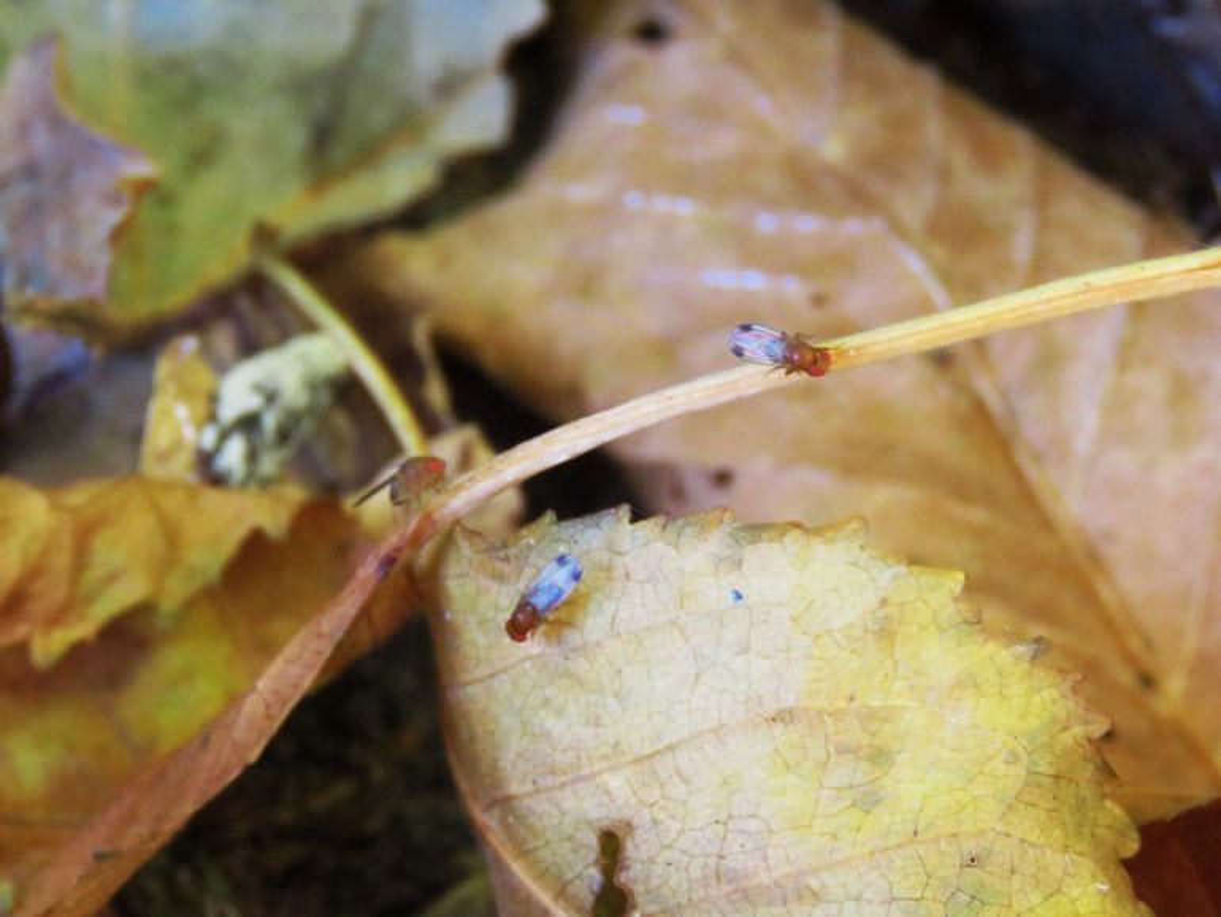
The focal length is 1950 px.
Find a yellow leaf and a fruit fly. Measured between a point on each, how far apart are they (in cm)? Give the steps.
Yellow leaf: pixel (763, 733), depth ≈ 5.2 cm
Fruit fly: pixel (777, 349), depth ≈ 5.6 cm
Offset in the image plane ≈ 1.1 cm
Depth offset = 5.6 - 5.2 = 0.4 cm
Total distance = √(offset in the image plane² + depth offset²) = √(1.1² + 0.4²) = 1.2 cm
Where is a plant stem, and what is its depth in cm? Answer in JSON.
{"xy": [351, 351], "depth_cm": 6.8}
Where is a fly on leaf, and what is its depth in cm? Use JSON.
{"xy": [543, 597], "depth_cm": 5.4}
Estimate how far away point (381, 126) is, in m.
0.077
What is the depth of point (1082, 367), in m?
0.069
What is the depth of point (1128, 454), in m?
0.067
